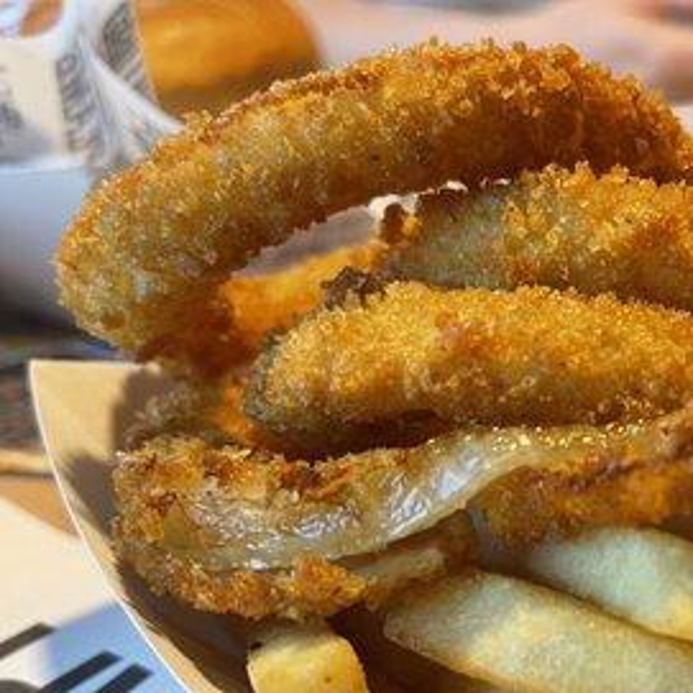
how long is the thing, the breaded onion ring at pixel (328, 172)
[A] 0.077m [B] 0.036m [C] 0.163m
[A]
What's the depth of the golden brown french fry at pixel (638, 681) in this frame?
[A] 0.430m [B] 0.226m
[B]
